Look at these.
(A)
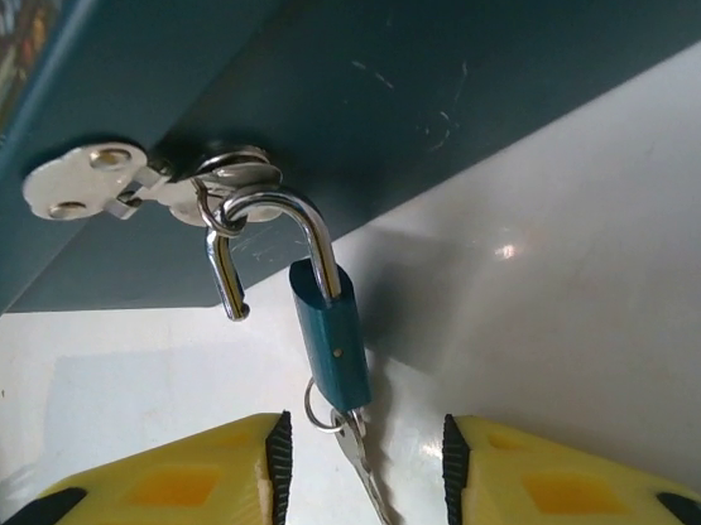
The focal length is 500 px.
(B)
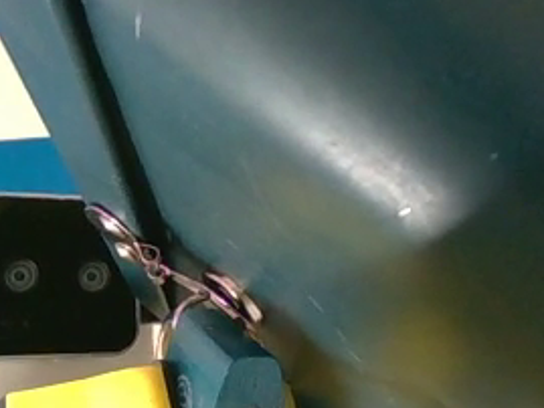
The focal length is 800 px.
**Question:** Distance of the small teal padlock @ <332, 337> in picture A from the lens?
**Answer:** It's about 9.4 cm away.

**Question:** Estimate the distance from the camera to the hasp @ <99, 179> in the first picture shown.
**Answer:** It's about 6.4 cm away.

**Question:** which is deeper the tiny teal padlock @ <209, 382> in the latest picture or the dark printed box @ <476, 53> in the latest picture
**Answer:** The tiny teal padlock.

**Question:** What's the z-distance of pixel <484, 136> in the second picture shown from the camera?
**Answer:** Pixel <484, 136> in the second picture shown sits about 5.1 cm away.

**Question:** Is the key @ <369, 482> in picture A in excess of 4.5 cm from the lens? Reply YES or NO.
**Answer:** YES

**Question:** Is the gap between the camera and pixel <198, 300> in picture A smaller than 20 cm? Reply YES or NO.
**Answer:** YES

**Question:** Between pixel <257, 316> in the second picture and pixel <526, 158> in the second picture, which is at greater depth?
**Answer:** Pixel <257, 316> in the second picture.

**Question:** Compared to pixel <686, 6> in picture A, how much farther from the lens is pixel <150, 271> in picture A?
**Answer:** Depth difference is 4.7 cm.

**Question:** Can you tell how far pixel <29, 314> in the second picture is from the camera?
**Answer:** Pixel <29, 314> in the second picture sits about 20.0 cm away.

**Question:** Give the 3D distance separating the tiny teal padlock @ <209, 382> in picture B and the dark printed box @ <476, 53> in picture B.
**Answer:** About 7.0 cm.

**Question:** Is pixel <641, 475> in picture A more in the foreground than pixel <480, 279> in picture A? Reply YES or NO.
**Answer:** YES

